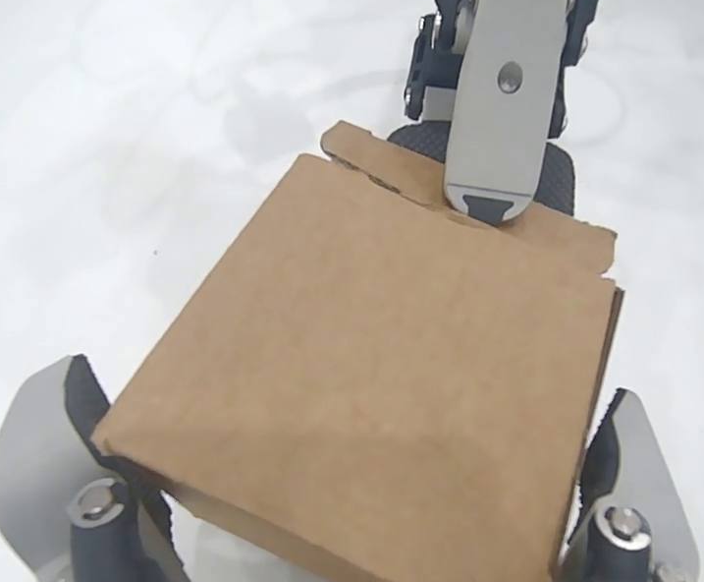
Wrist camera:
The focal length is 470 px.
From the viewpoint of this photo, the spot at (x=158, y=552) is 0.074m away.
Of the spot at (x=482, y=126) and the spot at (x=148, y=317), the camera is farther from the spot at (x=148, y=317).
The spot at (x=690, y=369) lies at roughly 0.183m from the camera.
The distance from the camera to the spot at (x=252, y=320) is 0.095m.
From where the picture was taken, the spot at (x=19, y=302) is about 0.189m away.
